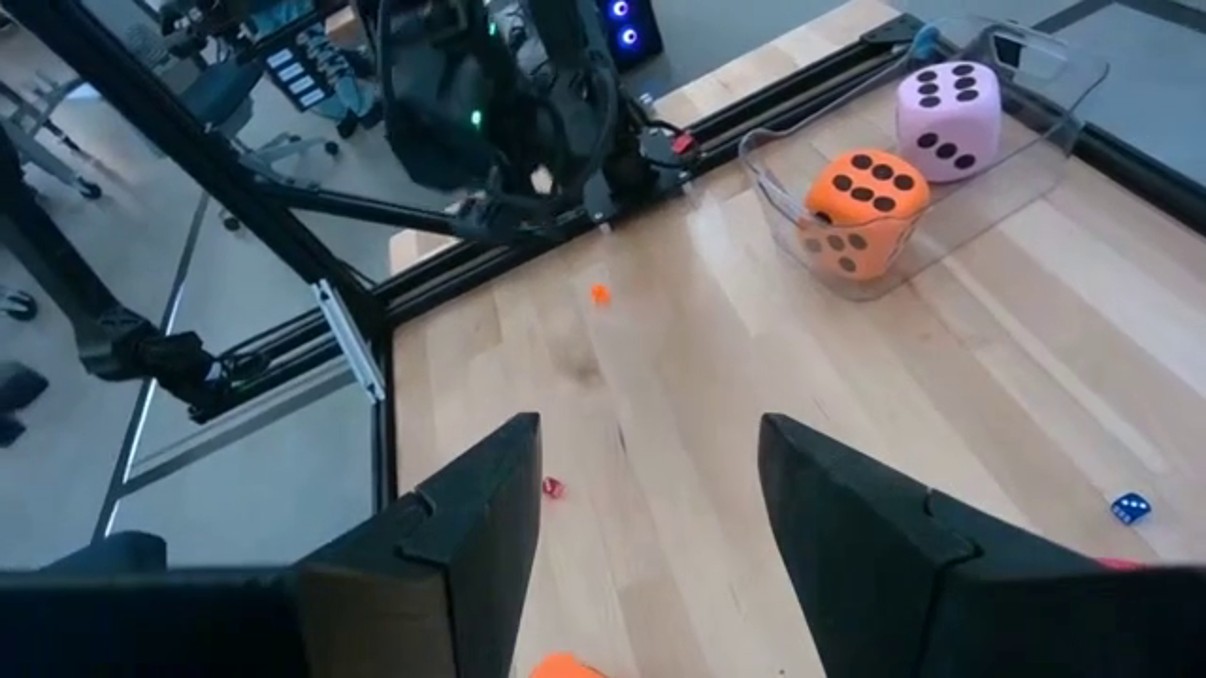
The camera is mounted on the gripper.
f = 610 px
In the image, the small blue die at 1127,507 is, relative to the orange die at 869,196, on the right.
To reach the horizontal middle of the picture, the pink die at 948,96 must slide left.
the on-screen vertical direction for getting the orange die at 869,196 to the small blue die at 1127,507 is down
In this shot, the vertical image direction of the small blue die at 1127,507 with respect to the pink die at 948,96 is down.
